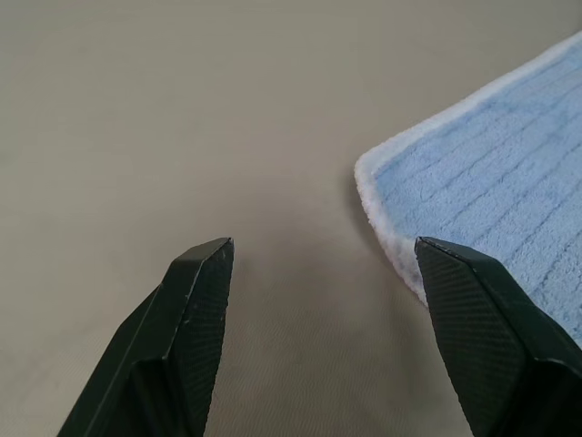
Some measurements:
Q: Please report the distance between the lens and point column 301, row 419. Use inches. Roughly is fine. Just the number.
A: 4
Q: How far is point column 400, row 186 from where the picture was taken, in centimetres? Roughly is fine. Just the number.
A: 15
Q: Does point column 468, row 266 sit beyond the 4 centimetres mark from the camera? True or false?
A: true
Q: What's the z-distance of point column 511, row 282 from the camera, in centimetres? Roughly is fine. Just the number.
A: 7
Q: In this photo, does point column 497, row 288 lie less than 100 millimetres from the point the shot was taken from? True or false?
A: true
